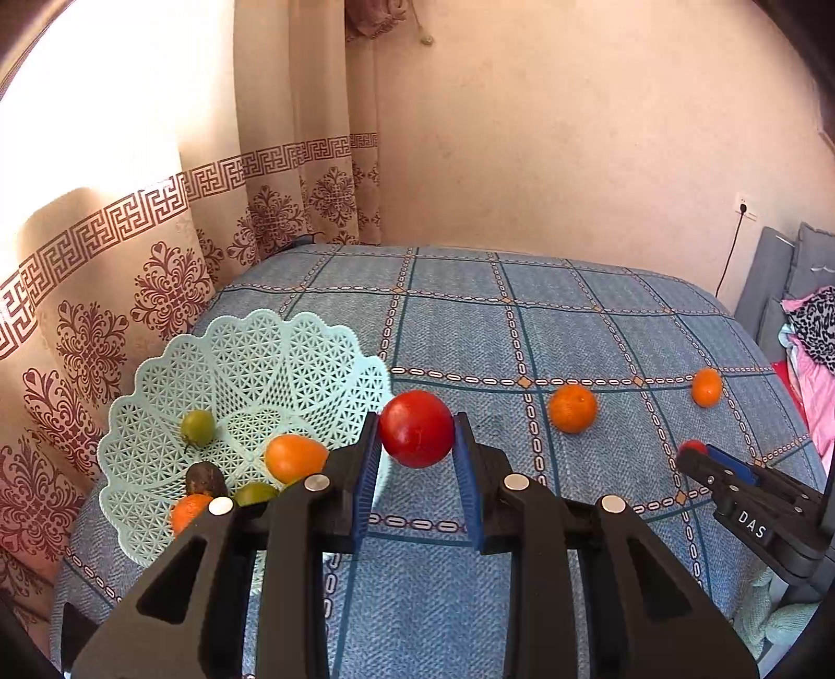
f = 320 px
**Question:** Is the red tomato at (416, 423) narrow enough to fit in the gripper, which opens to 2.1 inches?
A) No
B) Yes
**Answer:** B

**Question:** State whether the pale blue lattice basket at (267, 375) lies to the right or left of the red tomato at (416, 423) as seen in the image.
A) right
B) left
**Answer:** B

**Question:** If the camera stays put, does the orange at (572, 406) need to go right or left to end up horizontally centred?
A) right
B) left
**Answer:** B

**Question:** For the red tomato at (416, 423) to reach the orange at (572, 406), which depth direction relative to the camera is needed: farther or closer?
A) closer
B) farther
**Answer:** B

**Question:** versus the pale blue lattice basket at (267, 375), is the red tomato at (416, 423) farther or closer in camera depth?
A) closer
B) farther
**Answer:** A

